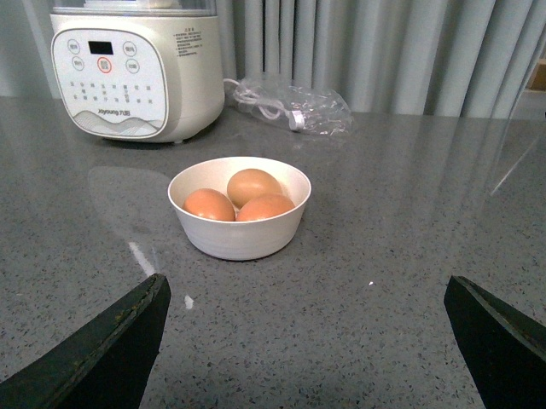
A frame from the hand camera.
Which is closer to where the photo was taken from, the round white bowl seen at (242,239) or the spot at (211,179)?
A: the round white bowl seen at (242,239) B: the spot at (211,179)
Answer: A
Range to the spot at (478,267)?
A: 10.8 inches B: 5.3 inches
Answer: A
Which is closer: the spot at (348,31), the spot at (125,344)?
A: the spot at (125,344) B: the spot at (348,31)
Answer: A
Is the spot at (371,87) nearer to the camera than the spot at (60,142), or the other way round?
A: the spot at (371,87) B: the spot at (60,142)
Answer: B
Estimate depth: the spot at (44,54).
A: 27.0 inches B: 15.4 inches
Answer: A
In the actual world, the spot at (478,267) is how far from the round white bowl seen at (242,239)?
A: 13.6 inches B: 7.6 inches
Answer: B
